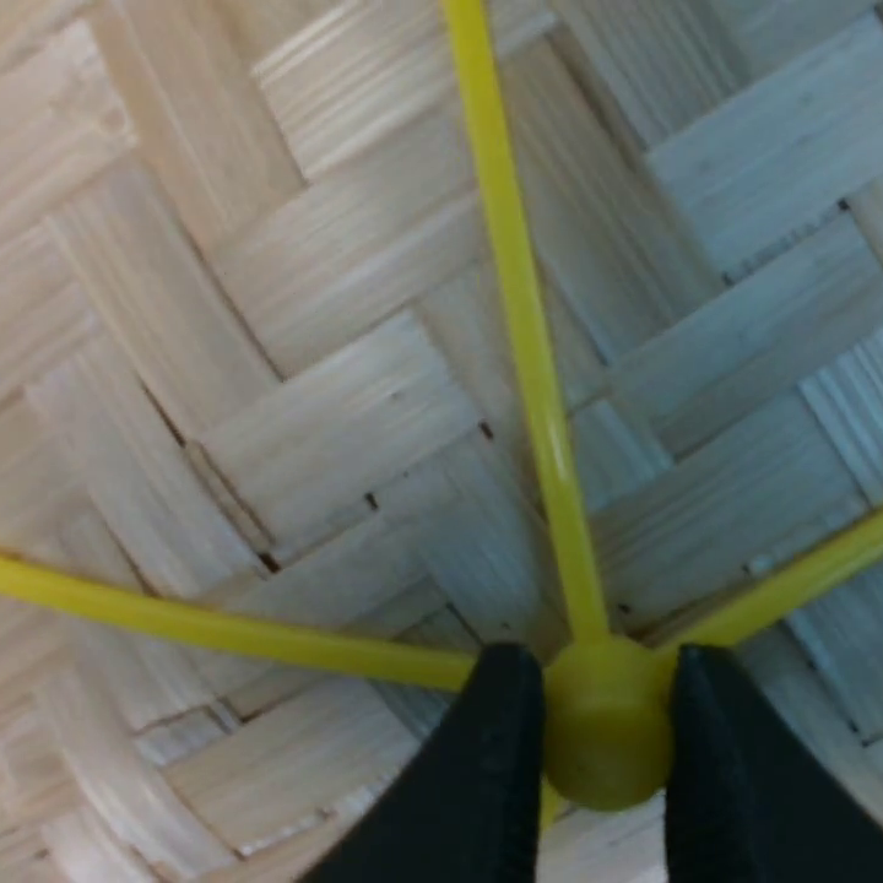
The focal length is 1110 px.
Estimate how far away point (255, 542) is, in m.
0.13
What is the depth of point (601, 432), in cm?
12.9
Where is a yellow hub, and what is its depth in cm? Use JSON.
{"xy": [607, 678], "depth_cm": 12.0}
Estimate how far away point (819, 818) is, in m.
0.08
